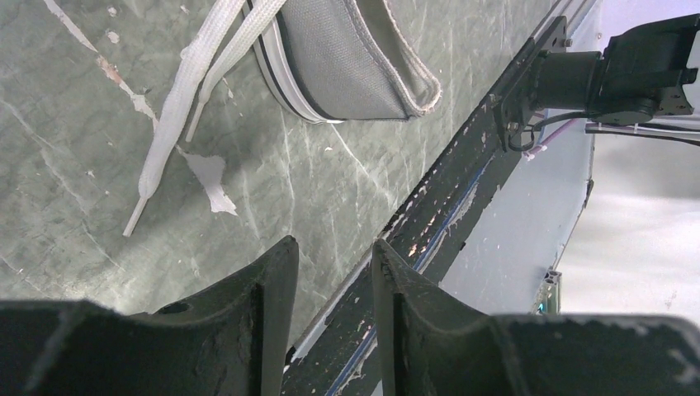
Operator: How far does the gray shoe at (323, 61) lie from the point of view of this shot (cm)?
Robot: 15.1
